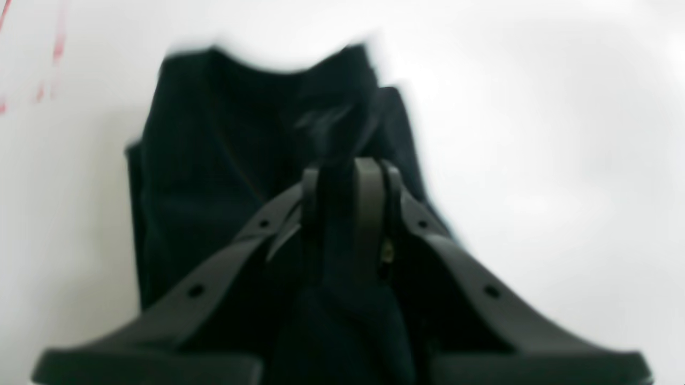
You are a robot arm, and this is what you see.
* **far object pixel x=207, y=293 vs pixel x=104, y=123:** pixel x=104, y=123
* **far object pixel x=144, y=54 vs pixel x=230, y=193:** pixel x=144, y=54
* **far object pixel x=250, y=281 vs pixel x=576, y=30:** pixel x=576, y=30
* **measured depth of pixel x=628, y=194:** 21 centimetres
